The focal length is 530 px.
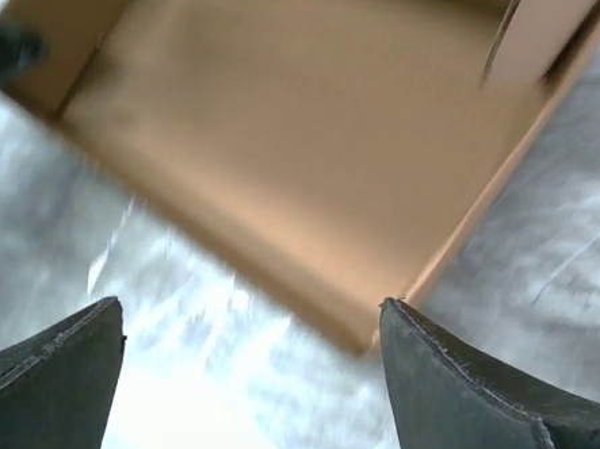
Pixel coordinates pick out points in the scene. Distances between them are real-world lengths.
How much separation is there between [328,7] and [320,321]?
0.18 m

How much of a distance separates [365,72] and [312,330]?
14.4cm

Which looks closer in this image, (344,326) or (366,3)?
(344,326)

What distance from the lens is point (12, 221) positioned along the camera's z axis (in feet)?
1.04

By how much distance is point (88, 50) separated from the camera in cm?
33.0

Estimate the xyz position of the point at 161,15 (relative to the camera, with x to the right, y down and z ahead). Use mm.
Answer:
(-88, -132, 337)

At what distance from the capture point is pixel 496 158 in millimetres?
269

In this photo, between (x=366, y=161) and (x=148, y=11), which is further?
(x=148, y=11)

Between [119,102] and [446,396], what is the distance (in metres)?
0.29

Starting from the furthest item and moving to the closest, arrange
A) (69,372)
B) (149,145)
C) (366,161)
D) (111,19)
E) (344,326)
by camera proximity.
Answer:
(111,19) > (149,145) > (366,161) > (344,326) > (69,372)

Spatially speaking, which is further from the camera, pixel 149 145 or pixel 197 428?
pixel 149 145

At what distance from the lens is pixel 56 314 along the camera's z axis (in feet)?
0.95

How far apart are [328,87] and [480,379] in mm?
234

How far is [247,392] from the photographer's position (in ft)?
0.84

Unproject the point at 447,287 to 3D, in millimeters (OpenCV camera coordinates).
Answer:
(69, 30, 255)

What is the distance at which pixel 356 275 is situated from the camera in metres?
0.27

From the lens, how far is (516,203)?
261 mm

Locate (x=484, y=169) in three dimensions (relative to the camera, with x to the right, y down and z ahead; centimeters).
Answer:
(9.0, -2.7, 26.9)

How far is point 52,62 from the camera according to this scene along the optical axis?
310 millimetres

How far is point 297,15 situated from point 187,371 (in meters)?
0.21

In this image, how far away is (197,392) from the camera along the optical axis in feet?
0.86

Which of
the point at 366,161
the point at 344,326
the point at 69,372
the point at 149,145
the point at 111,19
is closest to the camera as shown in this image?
the point at 69,372

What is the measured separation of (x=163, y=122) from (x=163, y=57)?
0.04 meters
